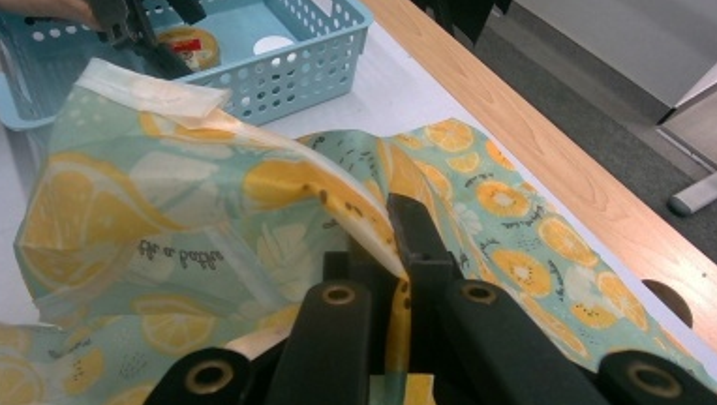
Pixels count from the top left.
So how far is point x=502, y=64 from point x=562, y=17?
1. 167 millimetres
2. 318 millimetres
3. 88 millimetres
2
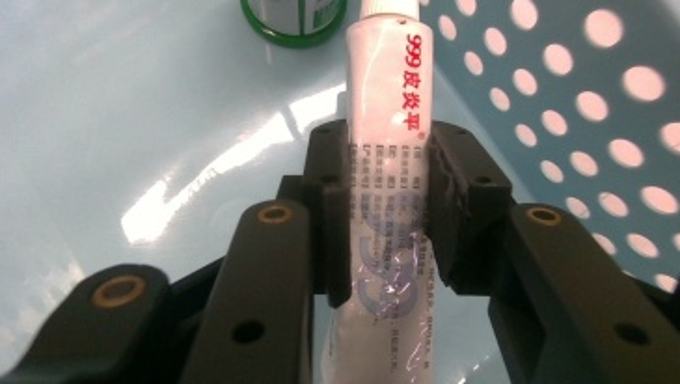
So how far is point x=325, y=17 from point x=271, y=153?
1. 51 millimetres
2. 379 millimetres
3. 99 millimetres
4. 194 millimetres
1
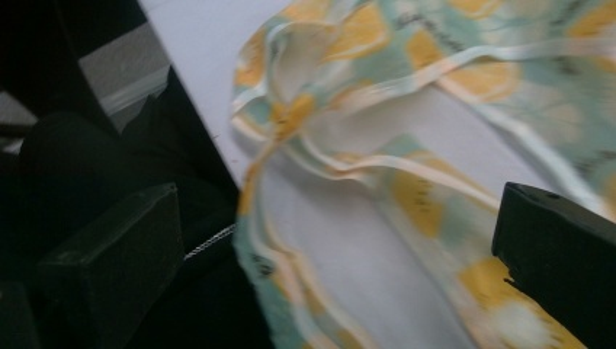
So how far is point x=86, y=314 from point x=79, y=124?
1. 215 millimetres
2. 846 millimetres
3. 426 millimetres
1
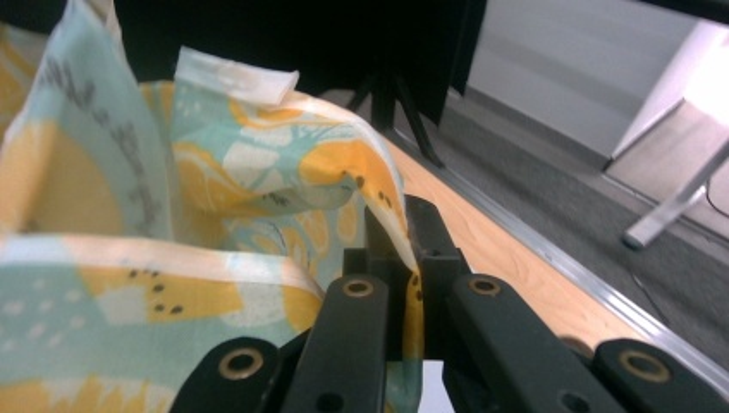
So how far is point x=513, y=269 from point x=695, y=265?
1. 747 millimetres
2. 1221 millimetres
2
